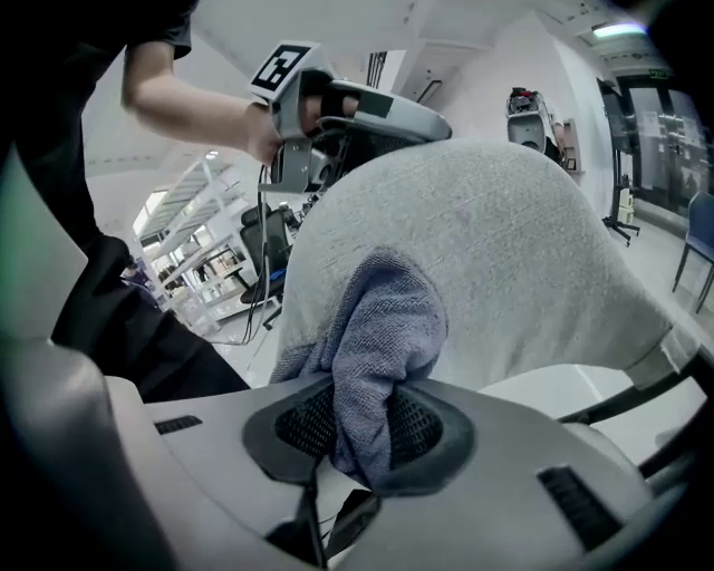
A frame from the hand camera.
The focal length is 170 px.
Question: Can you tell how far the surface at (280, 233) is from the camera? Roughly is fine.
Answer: 61in.

